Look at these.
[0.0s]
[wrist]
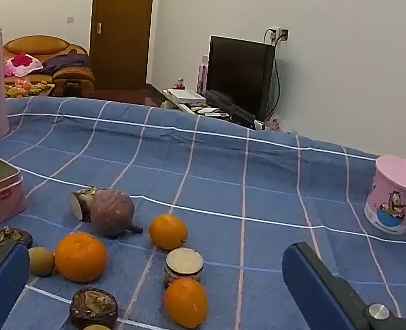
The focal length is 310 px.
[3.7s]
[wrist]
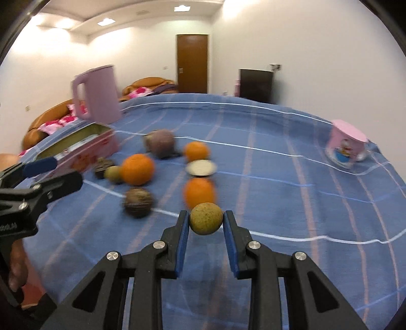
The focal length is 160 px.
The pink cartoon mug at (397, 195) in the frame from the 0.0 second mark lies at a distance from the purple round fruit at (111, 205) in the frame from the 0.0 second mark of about 14.5 in.
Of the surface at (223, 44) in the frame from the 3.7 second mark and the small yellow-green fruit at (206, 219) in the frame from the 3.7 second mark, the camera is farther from the surface at (223, 44) in the frame from the 3.7 second mark.
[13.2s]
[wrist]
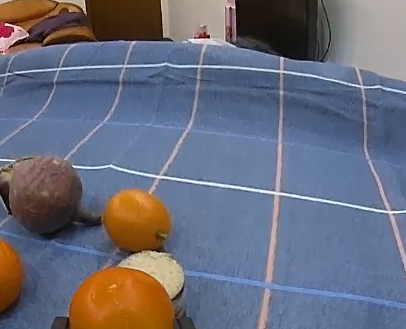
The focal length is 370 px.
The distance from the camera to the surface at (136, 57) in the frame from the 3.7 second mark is 117.5 in.
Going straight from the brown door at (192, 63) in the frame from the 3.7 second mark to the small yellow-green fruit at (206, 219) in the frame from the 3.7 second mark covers 181.1 in.
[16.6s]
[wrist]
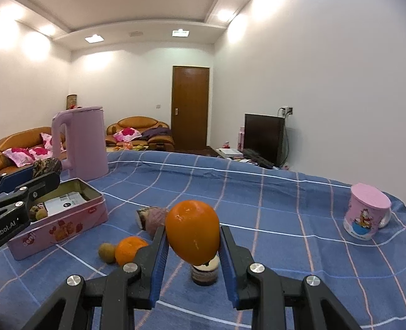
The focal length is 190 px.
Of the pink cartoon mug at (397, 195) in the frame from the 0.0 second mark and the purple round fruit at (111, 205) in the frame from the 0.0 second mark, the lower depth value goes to the purple round fruit.
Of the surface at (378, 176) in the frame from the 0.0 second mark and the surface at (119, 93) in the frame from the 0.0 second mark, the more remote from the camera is the surface at (119, 93) in the frame from the 0.0 second mark.
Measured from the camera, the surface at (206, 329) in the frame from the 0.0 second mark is 8.6 in away.
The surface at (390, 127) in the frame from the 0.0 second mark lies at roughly 42.5 in from the camera.
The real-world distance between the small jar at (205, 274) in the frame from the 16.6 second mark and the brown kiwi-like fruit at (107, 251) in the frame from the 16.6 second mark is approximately 5.0 in.
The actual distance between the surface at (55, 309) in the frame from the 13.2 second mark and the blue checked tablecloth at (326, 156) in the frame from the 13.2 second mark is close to 10.3 in.
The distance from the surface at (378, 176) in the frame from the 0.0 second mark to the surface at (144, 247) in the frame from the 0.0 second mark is 13.2 in.
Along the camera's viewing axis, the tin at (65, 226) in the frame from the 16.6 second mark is 9.1 in out.
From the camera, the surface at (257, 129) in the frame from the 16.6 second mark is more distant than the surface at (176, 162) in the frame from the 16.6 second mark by 56.2 in.
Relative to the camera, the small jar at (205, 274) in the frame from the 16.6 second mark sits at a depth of 7.2 in.
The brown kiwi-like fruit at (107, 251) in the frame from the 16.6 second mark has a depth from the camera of 7.9 in.
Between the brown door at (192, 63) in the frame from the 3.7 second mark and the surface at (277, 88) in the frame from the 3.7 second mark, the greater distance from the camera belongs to the brown door at (192, 63) in the frame from the 3.7 second mark.
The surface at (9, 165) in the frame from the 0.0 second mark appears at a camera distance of 12.3 in.
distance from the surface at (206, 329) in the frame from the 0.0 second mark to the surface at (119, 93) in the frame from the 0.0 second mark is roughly 170.1 in
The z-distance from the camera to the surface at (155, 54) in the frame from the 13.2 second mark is 16.5 in.
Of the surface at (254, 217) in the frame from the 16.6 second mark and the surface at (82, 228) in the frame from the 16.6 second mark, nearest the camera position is the surface at (82, 228) in the frame from the 16.6 second mark.
